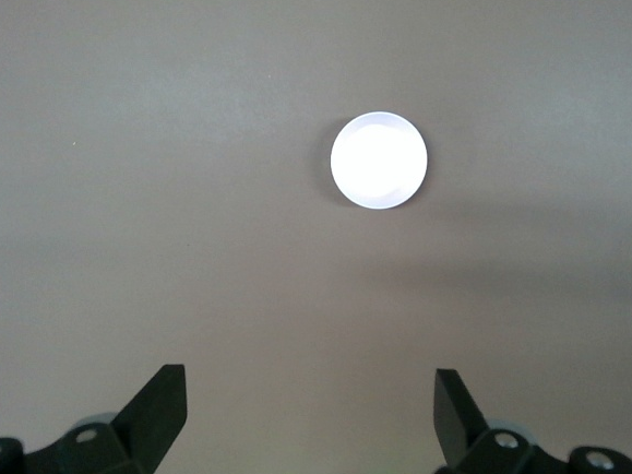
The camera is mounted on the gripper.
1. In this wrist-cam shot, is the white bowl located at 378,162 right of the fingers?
yes
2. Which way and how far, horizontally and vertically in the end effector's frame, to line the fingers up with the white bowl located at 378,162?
right 6.4 cm / up 12.1 cm
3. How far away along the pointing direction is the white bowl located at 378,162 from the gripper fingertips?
approximately 40.8 cm
